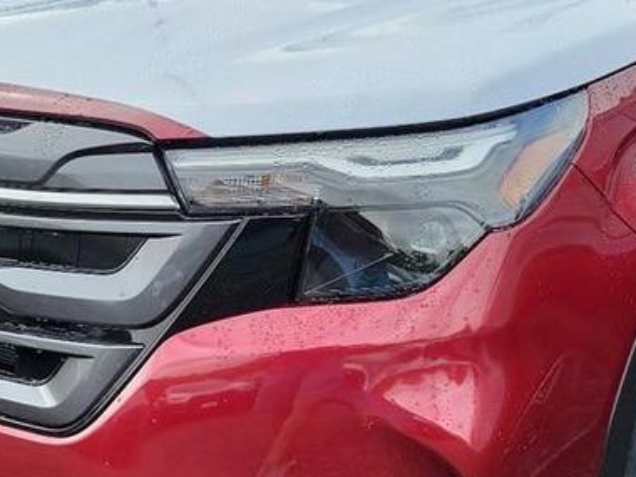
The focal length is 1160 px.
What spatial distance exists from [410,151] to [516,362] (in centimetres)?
31

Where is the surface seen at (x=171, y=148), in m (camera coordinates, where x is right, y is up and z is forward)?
(-0.19, 0.12, 1.50)

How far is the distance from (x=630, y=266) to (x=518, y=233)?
250 millimetres

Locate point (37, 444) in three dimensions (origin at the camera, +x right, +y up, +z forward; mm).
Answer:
(-372, -273, 1532)

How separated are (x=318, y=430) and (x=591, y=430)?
16.6 inches

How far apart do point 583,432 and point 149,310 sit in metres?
0.63

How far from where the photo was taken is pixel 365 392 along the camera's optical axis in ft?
4.78

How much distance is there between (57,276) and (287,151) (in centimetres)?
34

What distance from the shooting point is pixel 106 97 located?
1558 millimetres

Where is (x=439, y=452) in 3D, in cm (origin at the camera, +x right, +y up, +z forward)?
(15, -27, 147)

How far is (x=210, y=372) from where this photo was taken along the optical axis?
1.47 m

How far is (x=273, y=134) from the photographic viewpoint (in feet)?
4.93

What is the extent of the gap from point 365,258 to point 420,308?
10 cm

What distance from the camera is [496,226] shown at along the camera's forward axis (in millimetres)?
1518

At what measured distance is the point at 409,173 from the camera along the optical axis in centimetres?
151

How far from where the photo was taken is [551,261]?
1555mm

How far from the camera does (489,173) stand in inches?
60.6

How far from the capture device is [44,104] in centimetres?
156
